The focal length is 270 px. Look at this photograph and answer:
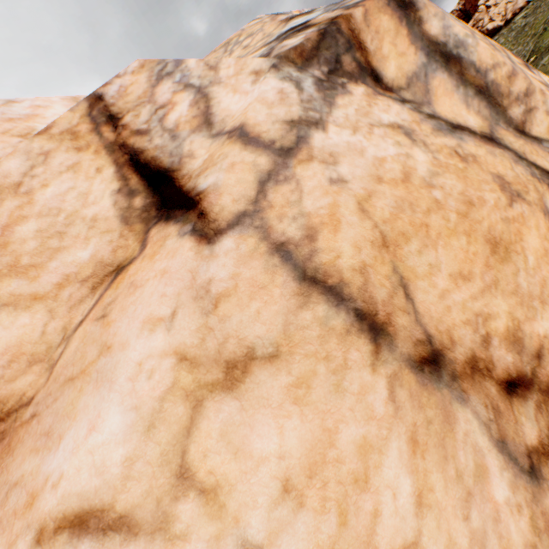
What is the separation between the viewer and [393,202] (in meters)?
2.94

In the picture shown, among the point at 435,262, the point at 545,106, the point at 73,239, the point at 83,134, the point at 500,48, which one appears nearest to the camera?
the point at 435,262

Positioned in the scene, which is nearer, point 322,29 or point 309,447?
point 309,447

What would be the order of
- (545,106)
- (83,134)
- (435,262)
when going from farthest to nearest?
(545,106)
(83,134)
(435,262)

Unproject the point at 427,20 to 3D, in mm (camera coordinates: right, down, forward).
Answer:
(2501, -4155, 4484)

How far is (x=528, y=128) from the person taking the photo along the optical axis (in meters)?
4.58

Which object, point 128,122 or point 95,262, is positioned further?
point 128,122

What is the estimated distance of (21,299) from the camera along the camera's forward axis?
277 centimetres

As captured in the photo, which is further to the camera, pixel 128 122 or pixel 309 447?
pixel 128 122

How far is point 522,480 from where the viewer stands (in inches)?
88.4

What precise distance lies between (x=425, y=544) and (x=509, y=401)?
5.22 ft

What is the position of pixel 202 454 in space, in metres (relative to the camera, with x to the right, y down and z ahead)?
(-0.45, 1.13, 1.72)

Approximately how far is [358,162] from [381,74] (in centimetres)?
212

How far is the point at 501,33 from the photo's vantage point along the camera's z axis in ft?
159

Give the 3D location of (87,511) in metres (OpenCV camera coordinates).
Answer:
(-1.07, 1.35, 1.56)

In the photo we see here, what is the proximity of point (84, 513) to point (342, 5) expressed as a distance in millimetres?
7148

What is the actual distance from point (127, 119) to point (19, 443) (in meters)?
3.73

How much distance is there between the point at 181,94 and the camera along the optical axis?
3752mm

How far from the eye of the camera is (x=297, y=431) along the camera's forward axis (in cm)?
181

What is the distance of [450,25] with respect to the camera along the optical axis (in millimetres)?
4570

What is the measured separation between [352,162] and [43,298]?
11.8ft

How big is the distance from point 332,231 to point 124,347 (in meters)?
1.98

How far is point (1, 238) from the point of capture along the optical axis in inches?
116
